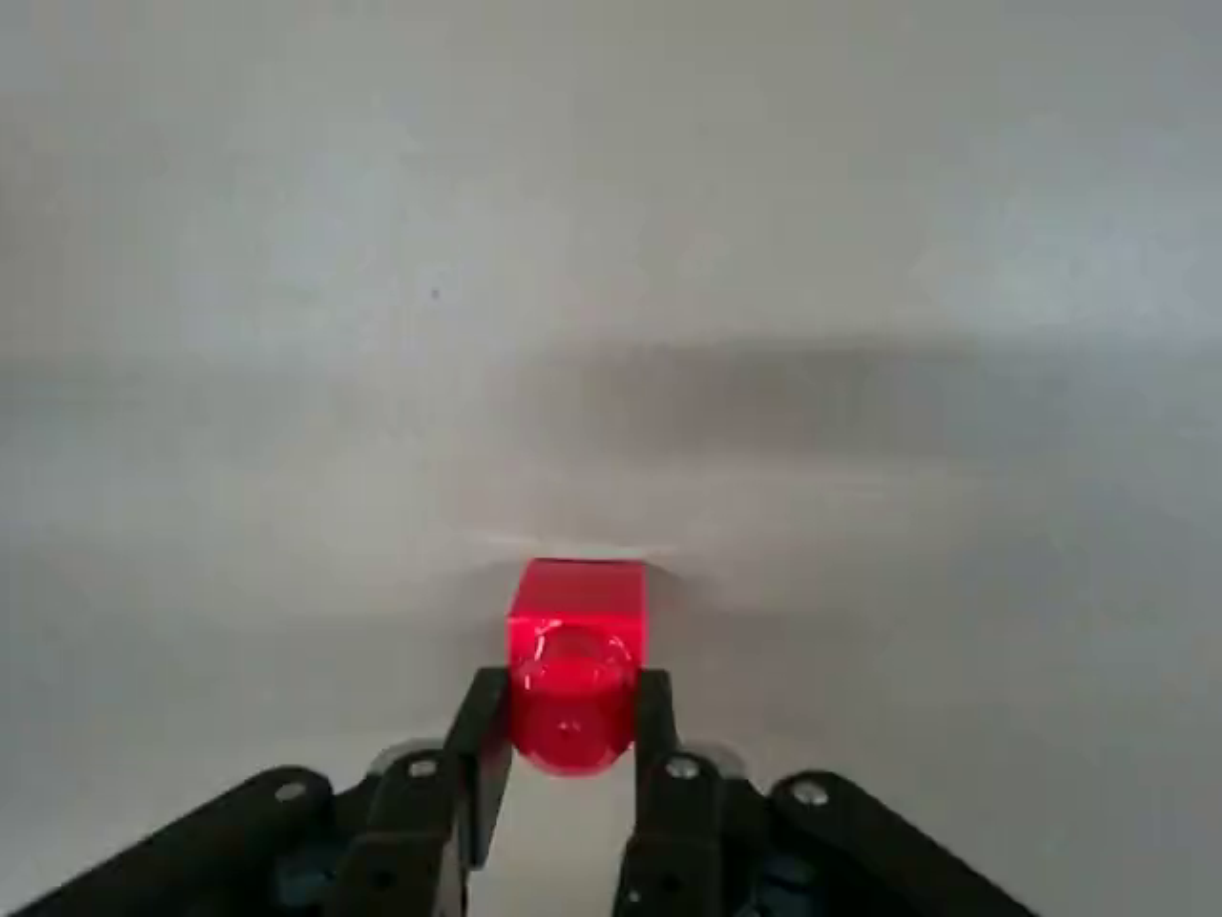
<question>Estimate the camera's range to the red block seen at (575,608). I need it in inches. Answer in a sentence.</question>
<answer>It's roughly 6.3 inches from the lens.</answer>
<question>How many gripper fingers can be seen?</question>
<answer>Two fingers.</answer>
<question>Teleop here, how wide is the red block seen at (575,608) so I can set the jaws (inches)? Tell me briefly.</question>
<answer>Somewhere near 1.0 inches.</answer>
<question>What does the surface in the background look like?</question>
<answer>It is a plain, pale grey surface with soft, blurry shading.</answer>
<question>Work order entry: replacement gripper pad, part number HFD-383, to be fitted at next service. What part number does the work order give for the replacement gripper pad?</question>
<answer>The part number is HFD-383.</answer>
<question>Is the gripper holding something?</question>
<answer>Yes, it is.</answer>
